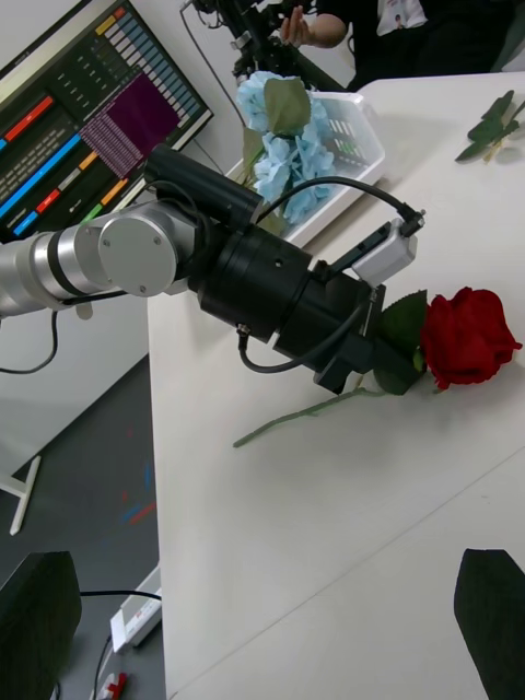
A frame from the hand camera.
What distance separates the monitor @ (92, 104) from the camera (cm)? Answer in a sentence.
Relative to the camera, the monitor @ (92, 104) sits at a depth of 174.5 cm.
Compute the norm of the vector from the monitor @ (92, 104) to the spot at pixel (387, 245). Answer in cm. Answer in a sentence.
The distance from the monitor @ (92, 104) to the spot at pixel (387, 245) is 188.1 cm.
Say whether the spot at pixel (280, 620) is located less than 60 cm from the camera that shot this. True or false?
True.
